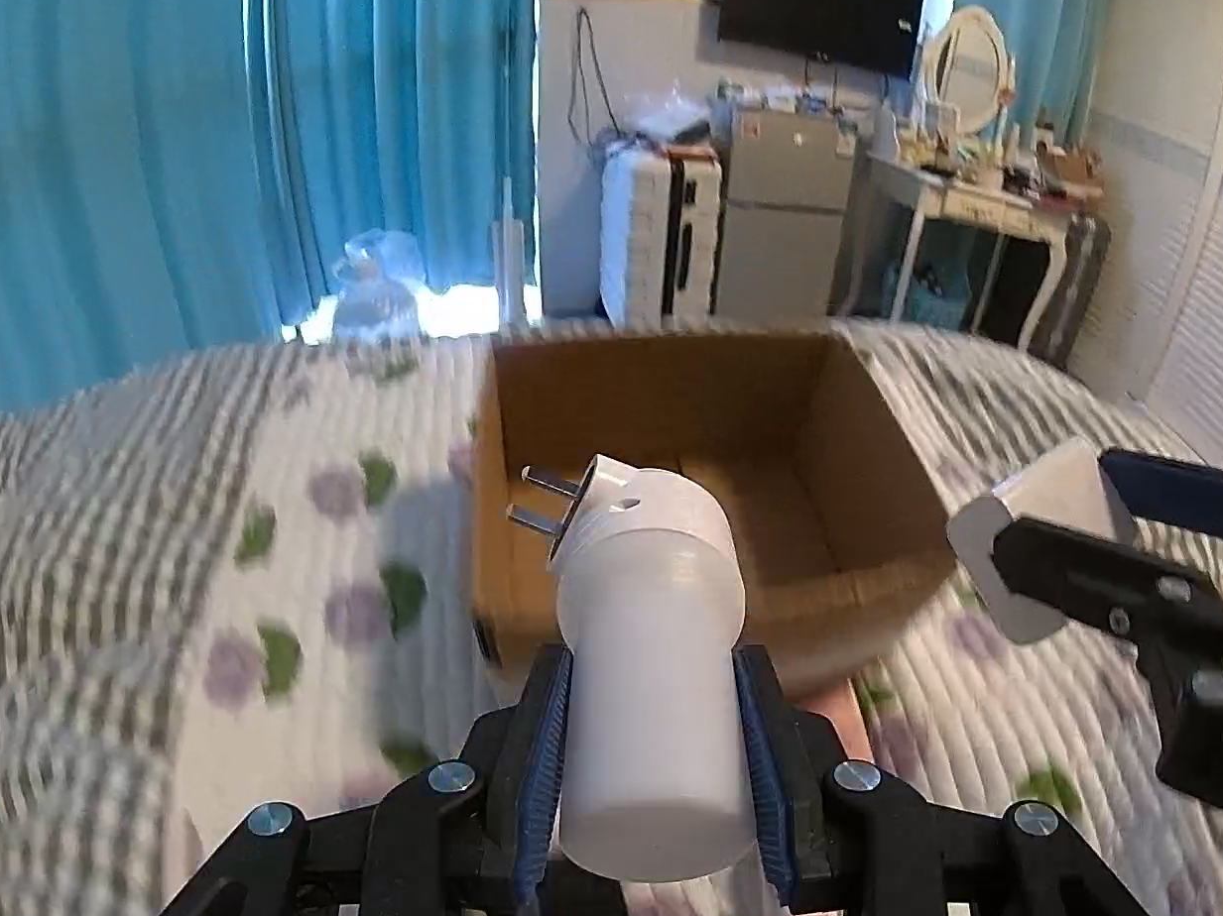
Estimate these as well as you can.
Edge to edge, the white charger block located at (648, 565) spans 30 mm.
The distance between the lens and the box is 422 mm.
